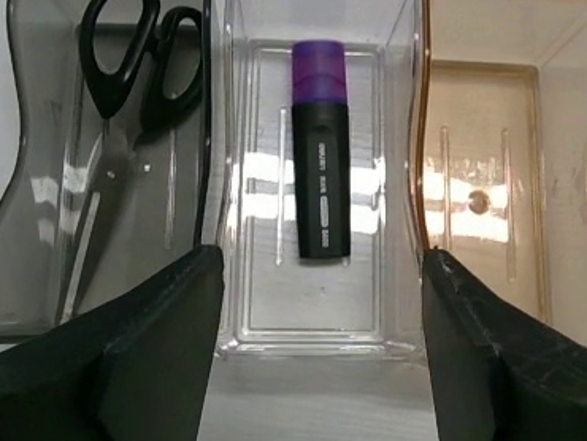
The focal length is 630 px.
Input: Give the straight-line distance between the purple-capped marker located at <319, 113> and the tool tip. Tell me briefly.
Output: From the fingertips, the distance to the purple-capped marker located at <319, 113> comes to 15.3 centimetres.
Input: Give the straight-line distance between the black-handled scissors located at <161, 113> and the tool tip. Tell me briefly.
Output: From the fingertips, the distance to the black-handled scissors located at <161, 113> comes to 17.2 centimetres.
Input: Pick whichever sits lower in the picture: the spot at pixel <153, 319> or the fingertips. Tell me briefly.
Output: The spot at pixel <153, 319> is lower in the picture.
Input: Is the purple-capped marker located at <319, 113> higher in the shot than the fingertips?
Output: Yes.
